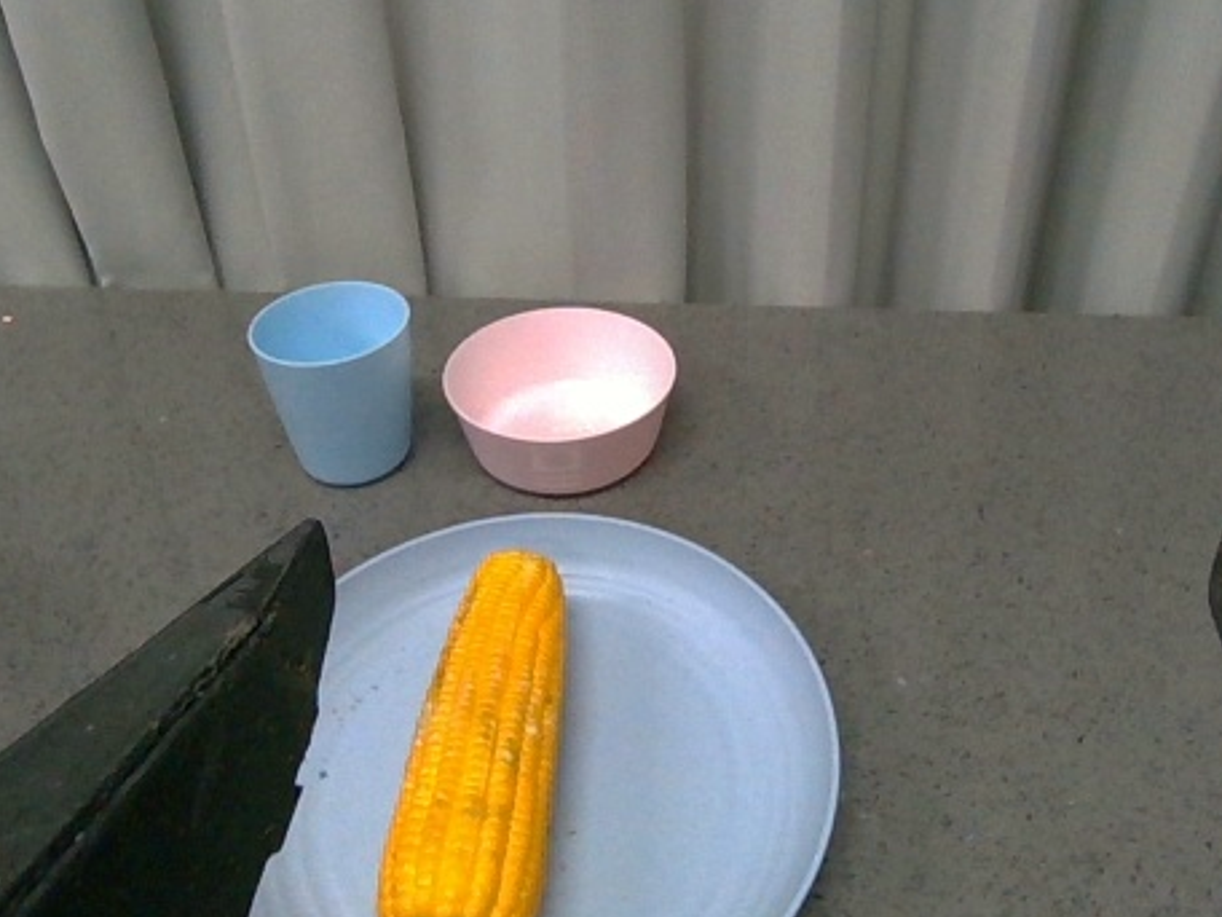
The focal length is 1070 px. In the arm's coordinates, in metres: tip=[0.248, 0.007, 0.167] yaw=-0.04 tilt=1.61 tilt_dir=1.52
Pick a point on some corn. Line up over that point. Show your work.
Corn: at (483, 746)
Spot straight below the gripper: below the picture
Gap right in the picture ≈ -0.072 m
Gap up in the picture ≈ 0.162 m
Picture right, in the arm's axes = (cos(yaw), sin(yaw)) = (cos(-0.04), sin(-0.04)) = (0.999, -0.040)
Picture up, in the arm's axes = (-sin(yaw), cos(yaw)) = (0.040, 0.999)
Move = gap right * picture right + gap up * picture up = -0.072 * (0.999, -0.040) + 0.162 * (0.040, 0.999) = (-0.065, 0.165) m
New position = tip + move = (0.248, 0.007) + (-0.065, 0.165) = (0.183, 0.172) m
Length of the move = sqrt((-0.065)^2 + 0.165^2) = 0.177 m
Lined up to begin with (within 0.02 m)? 0.177 >= 0.02, so no
